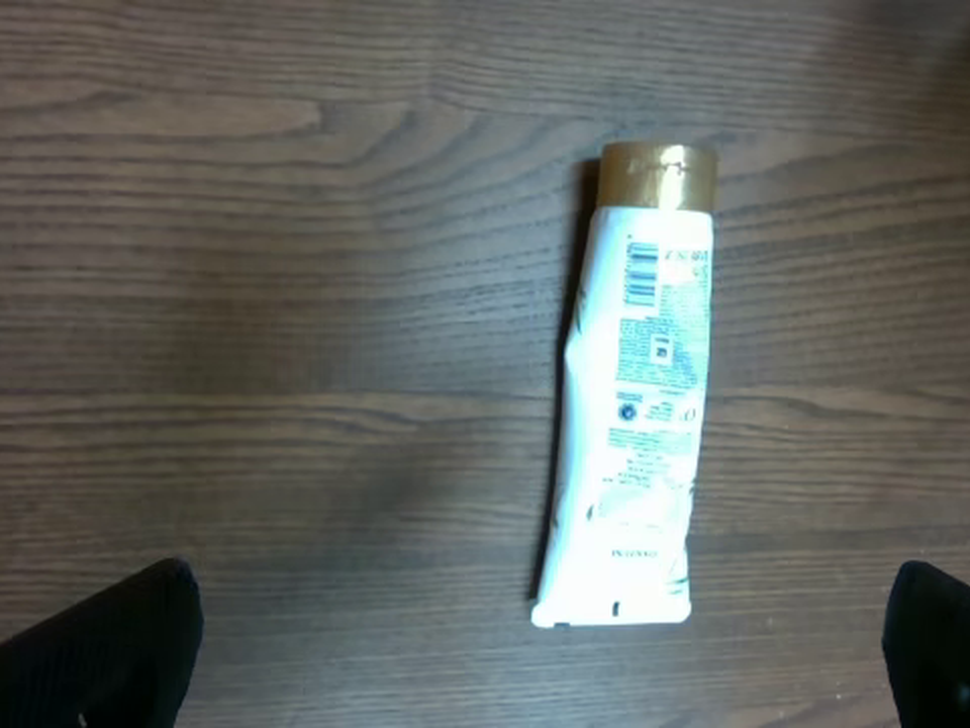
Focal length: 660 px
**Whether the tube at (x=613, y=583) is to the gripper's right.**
yes

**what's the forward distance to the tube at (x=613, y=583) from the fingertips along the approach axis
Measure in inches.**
Close to 5.7in.

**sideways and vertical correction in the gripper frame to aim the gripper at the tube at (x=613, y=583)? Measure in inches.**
Go 1.4in to the right and 5.5in down.

